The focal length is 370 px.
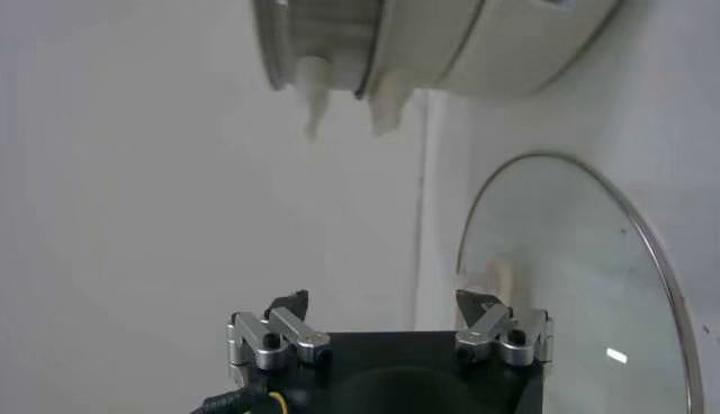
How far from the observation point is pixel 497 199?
1.215ft

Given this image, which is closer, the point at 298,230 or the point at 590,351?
the point at 590,351

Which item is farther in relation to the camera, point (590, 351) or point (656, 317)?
point (590, 351)

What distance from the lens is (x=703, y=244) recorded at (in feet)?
0.587

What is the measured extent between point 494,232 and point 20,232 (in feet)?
2.187

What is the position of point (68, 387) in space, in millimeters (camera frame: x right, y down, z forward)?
(-465, 278, 575)

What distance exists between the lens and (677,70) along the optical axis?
191mm

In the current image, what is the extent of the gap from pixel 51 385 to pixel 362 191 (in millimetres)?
575

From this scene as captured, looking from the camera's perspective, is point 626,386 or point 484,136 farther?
point 484,136

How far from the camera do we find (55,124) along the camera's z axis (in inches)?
21.29

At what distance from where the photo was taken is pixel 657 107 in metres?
0.201

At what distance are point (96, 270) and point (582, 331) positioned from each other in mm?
646

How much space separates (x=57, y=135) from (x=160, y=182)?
157mm

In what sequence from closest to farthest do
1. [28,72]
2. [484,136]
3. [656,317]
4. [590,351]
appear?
[656,317], [590,351], [484,136], [28,72]

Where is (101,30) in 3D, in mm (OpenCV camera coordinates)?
(-383, -263, 535)

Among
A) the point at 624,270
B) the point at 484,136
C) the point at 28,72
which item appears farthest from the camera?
the point at 28,72

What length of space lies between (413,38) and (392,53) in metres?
0.016

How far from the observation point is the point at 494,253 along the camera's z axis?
0.372 metres

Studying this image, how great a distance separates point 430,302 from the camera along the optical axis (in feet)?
1.847

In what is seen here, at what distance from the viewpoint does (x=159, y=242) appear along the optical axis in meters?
0.576

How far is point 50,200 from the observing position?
21.58 inches

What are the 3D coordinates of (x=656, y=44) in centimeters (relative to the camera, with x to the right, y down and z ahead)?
(16.3, -9.2, 20.3)

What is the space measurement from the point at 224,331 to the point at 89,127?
0.374 metres
